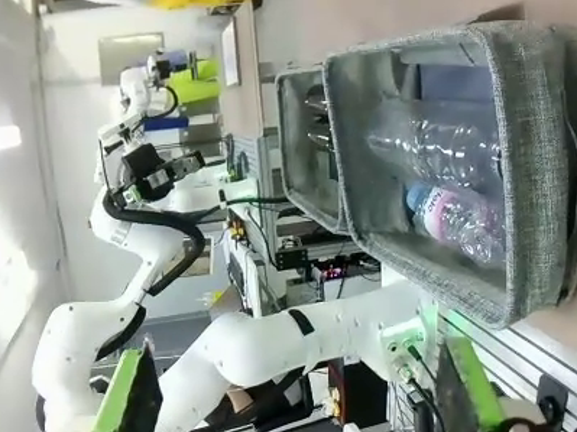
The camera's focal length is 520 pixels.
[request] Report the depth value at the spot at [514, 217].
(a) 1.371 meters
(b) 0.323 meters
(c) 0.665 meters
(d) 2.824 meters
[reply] b
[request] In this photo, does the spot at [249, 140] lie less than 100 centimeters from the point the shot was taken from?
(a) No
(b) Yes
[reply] a
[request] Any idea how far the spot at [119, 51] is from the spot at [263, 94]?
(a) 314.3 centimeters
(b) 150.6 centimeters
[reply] a
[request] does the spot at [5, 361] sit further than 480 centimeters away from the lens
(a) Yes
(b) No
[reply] b
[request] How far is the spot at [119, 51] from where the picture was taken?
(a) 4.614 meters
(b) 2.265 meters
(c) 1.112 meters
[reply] a
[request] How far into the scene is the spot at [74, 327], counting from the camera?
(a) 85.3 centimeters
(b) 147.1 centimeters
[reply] a
